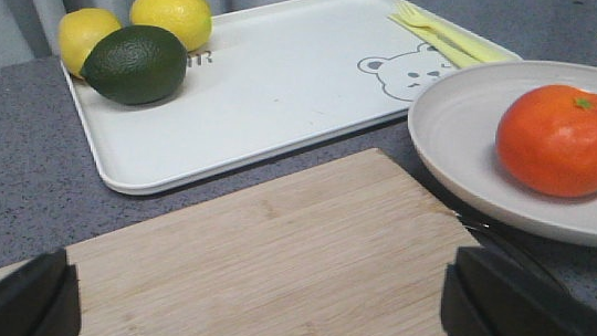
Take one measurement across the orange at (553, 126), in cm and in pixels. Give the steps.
Real span ≈ 7.2 cm
Edges: (553, 85), (553, 195)
Span in the image = 195 − 85 = 110 px
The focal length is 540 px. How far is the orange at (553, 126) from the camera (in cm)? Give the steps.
Depth = focal length × real span ÷ span in the image = 540 × 7.2 ÷ 110 = 35.3 cm
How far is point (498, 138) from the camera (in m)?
0.369
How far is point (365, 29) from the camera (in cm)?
58.5
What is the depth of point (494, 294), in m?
0.085
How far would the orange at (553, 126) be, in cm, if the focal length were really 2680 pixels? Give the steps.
Depth = focal length × real span ÷ span in the image = 2680 × 7.2 ÷ 110 = 175.4 cm
